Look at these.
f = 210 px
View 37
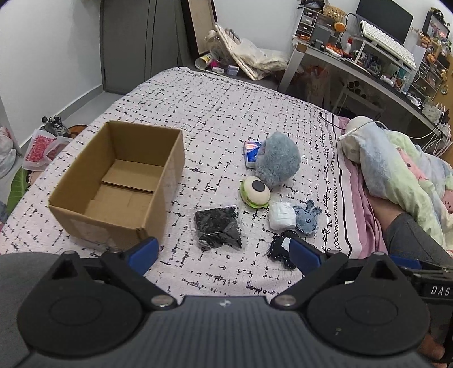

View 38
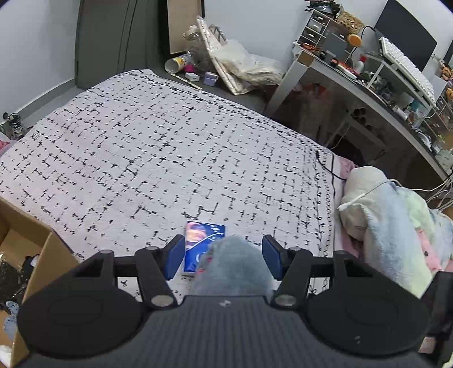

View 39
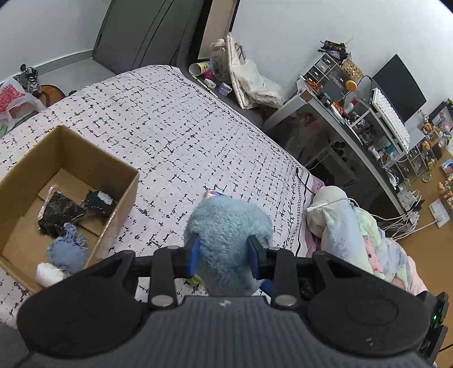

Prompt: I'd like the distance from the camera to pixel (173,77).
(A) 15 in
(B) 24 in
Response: (B) 24 in

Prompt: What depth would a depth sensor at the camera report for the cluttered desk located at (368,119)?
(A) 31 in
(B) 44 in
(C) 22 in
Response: (A) 31 in

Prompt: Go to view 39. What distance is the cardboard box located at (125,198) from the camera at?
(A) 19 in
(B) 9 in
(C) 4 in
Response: (B) 9 in

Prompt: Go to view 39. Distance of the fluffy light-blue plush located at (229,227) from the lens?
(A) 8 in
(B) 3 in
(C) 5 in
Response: (C) 5 in

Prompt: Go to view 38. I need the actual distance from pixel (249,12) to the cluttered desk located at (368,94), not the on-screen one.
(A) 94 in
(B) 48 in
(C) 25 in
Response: (C) 25 in

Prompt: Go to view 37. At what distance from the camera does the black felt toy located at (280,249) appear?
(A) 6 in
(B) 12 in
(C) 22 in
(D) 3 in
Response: (B) 12 in

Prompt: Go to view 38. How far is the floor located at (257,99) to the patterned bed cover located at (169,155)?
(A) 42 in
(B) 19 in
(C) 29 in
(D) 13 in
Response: (B) 19 in

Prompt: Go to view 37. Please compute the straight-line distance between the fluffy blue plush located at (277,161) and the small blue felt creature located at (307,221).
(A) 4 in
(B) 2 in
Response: (A) 4 in

